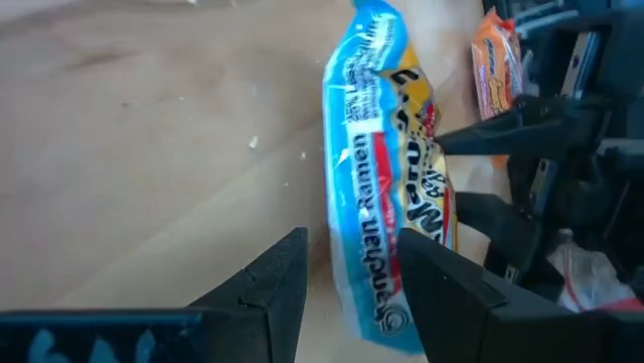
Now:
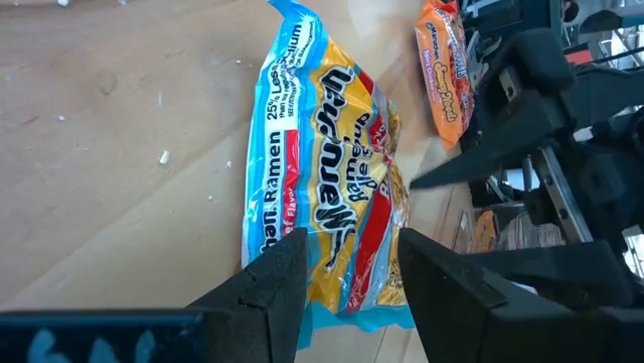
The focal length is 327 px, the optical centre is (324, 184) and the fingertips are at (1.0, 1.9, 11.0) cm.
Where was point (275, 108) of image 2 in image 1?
[356, 110]
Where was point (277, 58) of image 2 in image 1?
[350, 56]
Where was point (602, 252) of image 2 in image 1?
out of view
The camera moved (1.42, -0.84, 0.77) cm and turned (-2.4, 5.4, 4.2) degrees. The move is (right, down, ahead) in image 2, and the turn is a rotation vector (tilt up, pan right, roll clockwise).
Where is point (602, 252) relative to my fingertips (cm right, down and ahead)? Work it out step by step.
Same point in image 1: out of view, so can't triangulate
Depth ~ 14.6 cm
Right of the camera ~ 12.6 cm
Down from the camera ~ 3.1 cm
From the fingertips = (right, down, depth) - fingertips = (12.6, 3.1, 14.6) - (1.0, 1.9, 11.0) = (11.6, 1.2, 3.6) cm
Between the fingers? no
